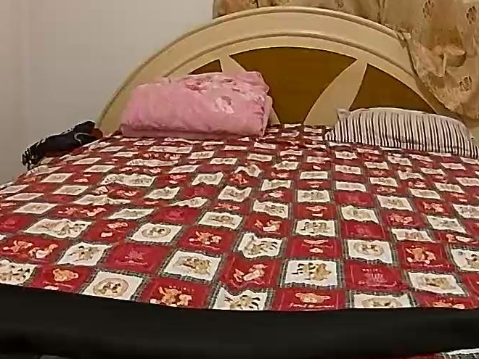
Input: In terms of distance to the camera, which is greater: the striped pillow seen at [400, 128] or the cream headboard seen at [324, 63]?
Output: the cream headboard
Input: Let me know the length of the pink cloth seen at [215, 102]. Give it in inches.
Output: It's 22.5 in long.
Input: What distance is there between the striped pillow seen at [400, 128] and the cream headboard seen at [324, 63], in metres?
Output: Close to 0.498 m.
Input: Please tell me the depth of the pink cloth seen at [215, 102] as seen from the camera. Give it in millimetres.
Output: The depth is 1635 mm.
